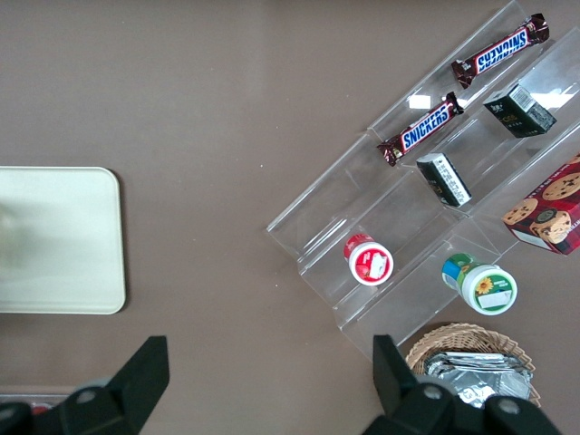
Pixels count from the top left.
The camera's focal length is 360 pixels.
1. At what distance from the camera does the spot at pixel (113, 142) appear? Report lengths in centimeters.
~58.8 cm
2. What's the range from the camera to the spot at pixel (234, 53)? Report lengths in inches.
~22.3 in
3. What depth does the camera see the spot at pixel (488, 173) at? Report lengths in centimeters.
~57.5 cm
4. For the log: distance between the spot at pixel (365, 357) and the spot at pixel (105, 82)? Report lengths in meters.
~0.645 m
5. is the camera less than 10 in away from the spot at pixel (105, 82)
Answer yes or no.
no
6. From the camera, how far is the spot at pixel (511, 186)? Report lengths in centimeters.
~52.8 cm
